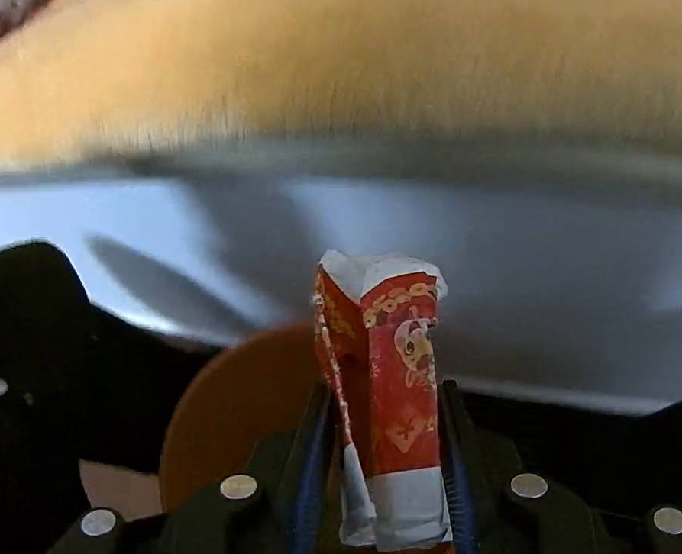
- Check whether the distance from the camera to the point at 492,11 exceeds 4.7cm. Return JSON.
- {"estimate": true}
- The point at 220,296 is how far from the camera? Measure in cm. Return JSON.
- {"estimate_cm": 43.9}
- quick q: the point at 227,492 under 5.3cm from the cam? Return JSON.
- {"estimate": false}
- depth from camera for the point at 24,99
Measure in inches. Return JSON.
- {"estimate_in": 8.7}
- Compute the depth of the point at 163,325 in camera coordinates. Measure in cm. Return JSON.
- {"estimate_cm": 59.2}
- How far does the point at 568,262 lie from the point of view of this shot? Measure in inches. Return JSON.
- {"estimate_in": 9.3}
